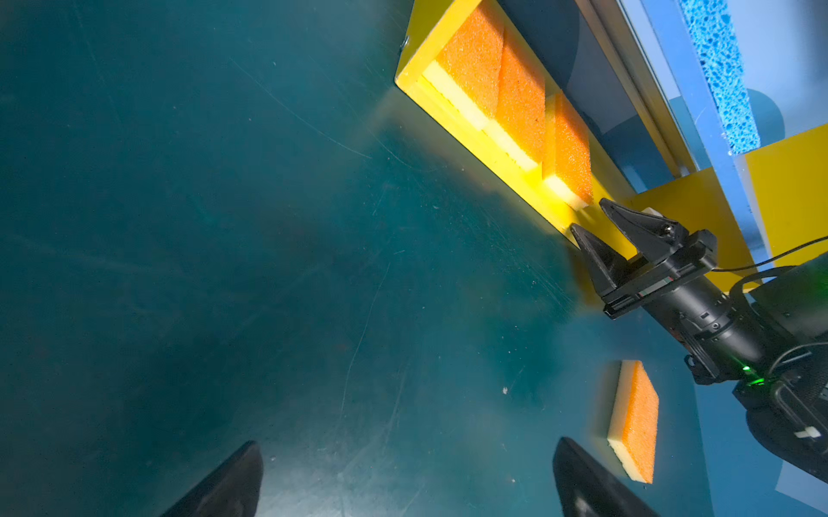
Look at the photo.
[request] Would carrying the orange sponge seen at (567, 171) to the blue sponge seen at (708, 22) move it farther from the camera or closer to the camera?
[reply] closer
[request] Which way must the blue sponge seen at (708, 22) move to be centred horizontally in the photo, right or left?
[reply] left
[request] Keeping the gripper still, would the orange sponge seen at (567, 171) need to go left to be in line with it?
[reply] yes
[request] The blue sponge seen at (708, 22) doesn't move. Which direction in the frame, up or down, does the orange sponge seen at (567, 171) have to travel to reach it?
[reply] up
